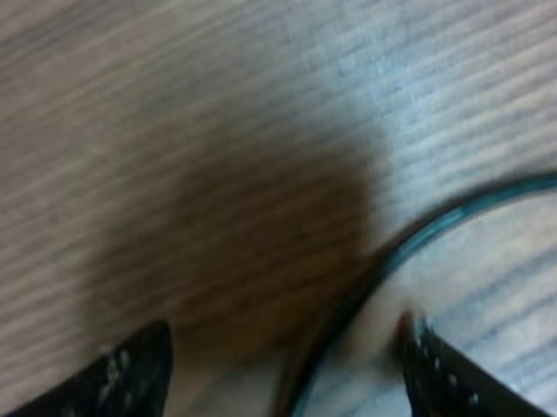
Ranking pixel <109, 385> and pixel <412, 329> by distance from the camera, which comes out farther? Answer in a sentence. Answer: Pixel <412, 329> sits farther back.
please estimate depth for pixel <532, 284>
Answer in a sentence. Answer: It's 9.2 centimeters away.
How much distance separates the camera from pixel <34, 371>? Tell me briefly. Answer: 11.0 centimeters from the camera.
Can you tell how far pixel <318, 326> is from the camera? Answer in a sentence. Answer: It's 9.9 centimeters away.
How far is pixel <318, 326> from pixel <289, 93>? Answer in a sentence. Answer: It's about 6.1 centimeters.
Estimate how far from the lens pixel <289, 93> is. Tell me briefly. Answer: Maybe 9.4 centimeters.
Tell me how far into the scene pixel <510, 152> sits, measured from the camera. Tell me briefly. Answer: About 9.0 centimeters from the camera.
